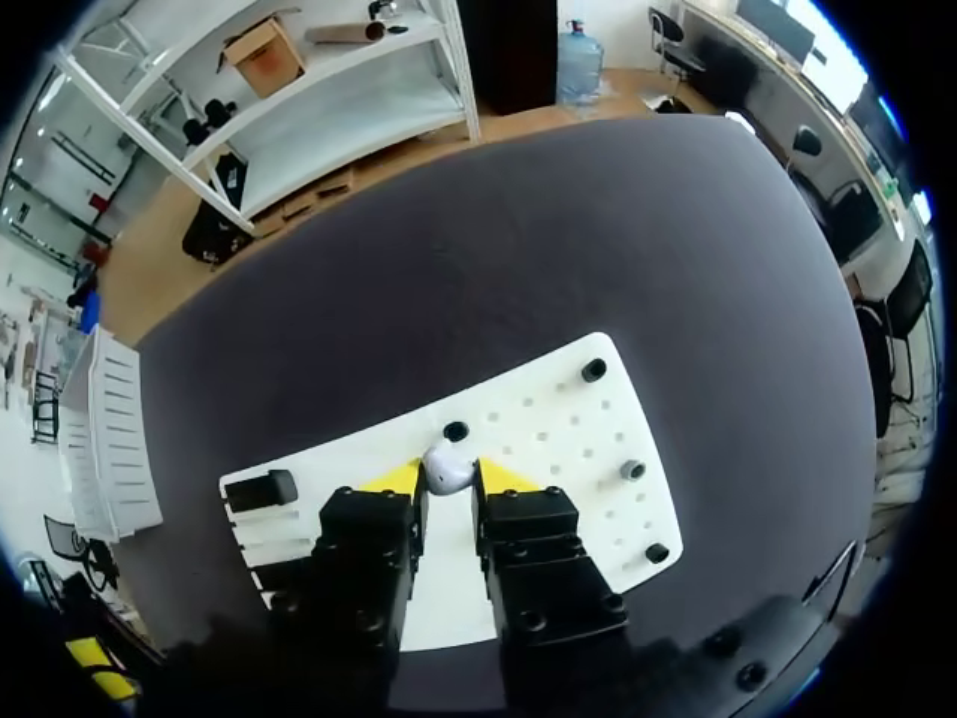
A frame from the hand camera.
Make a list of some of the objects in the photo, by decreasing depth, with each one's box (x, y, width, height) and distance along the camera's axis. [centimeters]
- cardboard box: [254, 211, 32, 27]; 118.0 cm
- cardboard box: [281, 187, 38, 33]; 116.9 cm
- cardboard box: [316, 165, 38, 34]; 115.8 cm
- white metal shelf: [241, 78, 224, 140]; 108.8 cm
- white pegboard: [220, 334, 463, 317]; 16.2 cm

